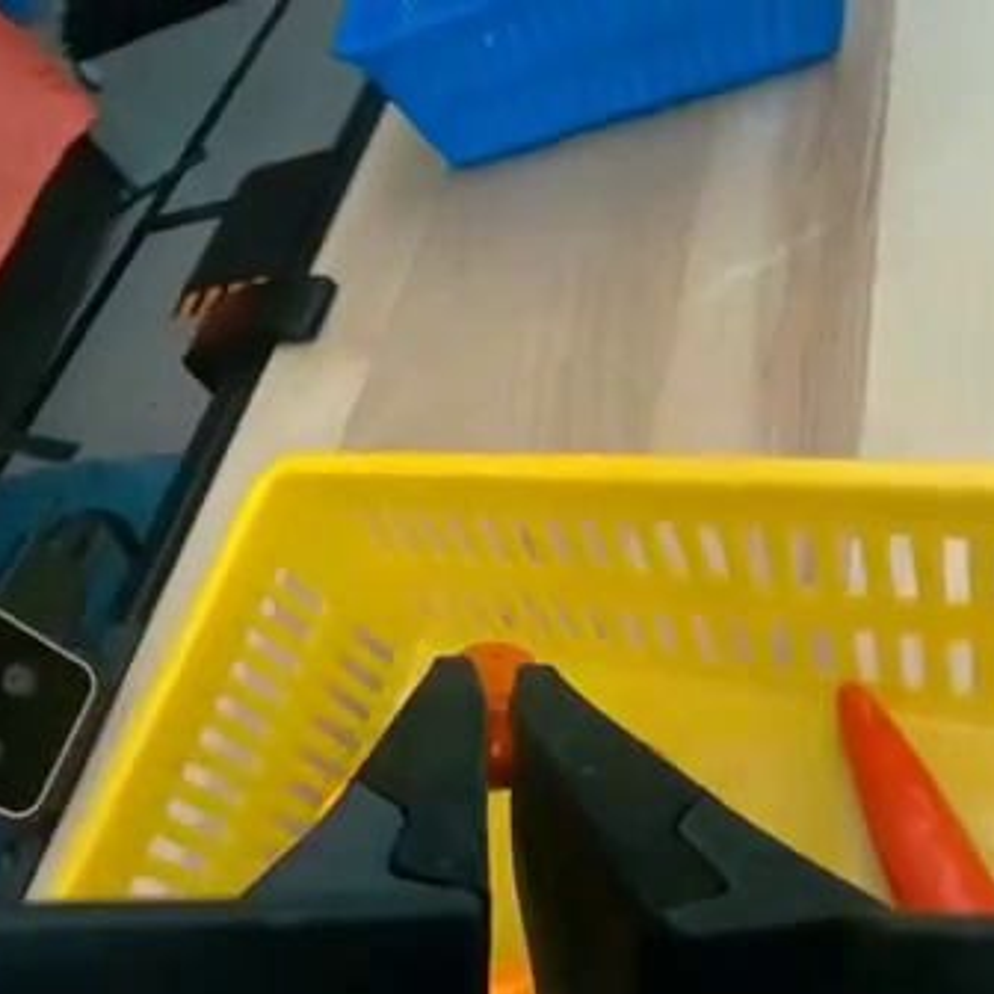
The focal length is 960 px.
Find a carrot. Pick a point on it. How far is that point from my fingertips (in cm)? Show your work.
Where the fingertips would meet: pixel (513, 701), depth: about 10.9 cm
Carrot: pixel (912, 797), depth: about 15.0 cm
Forward = object depth - fingertip depth = 15.0 - 10.9 = 4.1 cm
Right of the fingertips: about 6.7 cm
Down from the fingertips: about 2.2 cm
Straight-line distance = sqrt(forward^2 + right^2 + down^2) = sqrt(4.1^2 + 6.7^2 + 2.2^2) = 8.2 cm
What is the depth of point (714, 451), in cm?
21.8
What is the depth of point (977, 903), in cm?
13.8
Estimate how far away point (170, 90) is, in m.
2.641
